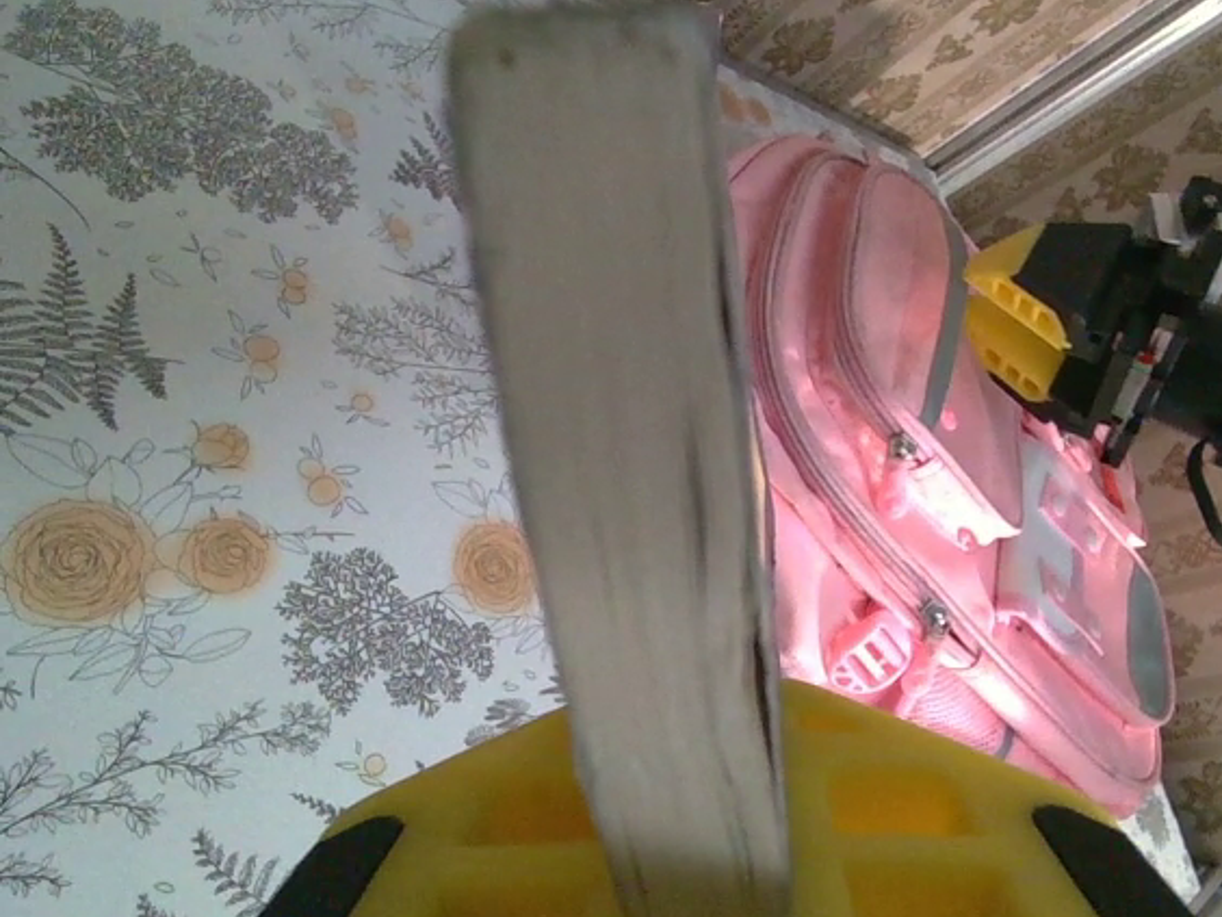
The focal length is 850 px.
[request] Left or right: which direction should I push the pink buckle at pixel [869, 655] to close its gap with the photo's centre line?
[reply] left
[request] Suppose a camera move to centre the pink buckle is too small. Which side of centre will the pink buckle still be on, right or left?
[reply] right
